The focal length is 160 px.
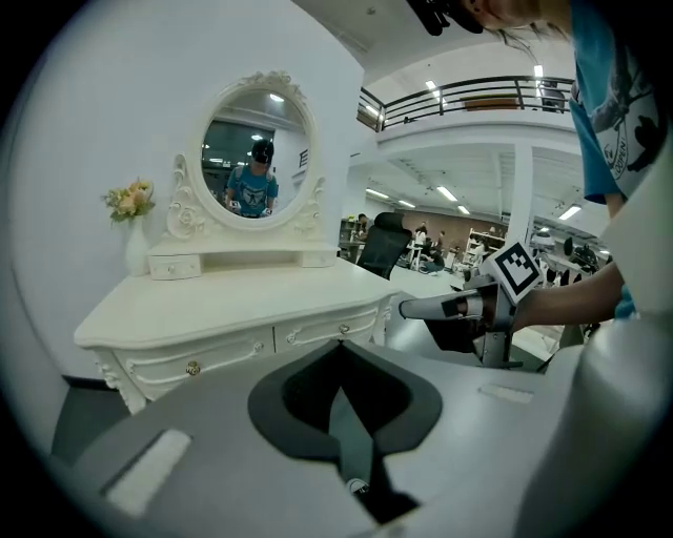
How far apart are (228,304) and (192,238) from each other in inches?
13.77

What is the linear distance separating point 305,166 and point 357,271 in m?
0.54

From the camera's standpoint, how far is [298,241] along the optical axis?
2.308 feet

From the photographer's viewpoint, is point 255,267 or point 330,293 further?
point 255,267

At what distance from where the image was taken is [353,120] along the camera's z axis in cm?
68.6

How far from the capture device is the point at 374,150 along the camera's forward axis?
2660mm

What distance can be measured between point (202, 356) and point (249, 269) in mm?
355

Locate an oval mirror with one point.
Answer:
[258, 159]

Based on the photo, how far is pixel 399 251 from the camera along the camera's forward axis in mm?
1260

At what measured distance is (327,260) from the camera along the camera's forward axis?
708mm

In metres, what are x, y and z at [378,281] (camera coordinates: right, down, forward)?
(0.164, 0.066, 0.649)

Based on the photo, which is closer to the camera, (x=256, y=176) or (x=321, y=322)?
(x=321, y=322)

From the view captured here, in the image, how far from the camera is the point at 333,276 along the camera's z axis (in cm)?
61.8

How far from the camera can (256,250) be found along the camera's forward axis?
528 millimetres

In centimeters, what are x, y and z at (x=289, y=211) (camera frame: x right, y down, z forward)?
(-21.1, -23.2, 64.7)

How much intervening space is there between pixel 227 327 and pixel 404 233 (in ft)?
4.39

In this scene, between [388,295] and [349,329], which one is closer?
[349,329]

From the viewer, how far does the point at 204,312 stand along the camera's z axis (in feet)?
0.93
